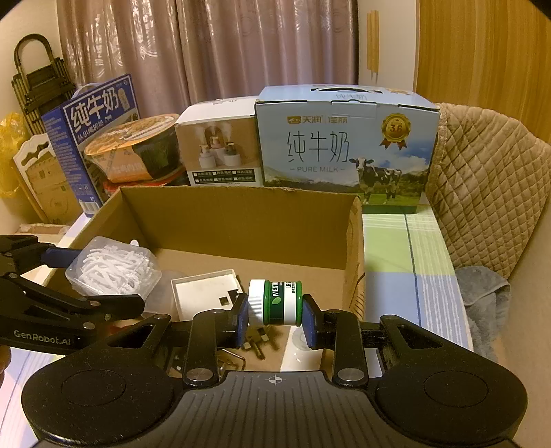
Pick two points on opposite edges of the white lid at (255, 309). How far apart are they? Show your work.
Physical span ≈ 2.7 cm
Edges: (254, 327), (257, 279)
Span in the image = √((257 − 254)² + (327 − 279)²) = 48 px
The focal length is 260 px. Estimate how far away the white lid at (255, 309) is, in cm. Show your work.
Distance from the camera = focal length × physical span / span in the image = 260 × 2.7 / 48 = 14.6 cm
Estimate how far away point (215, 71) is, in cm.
110.5
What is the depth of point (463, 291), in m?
0.52
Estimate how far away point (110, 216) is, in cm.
31.0
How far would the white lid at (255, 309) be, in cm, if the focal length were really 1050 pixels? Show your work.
Distance from the camera = focal length × physical span / span in the image = 1050 × 2.7 / 48 = 59.1 cm
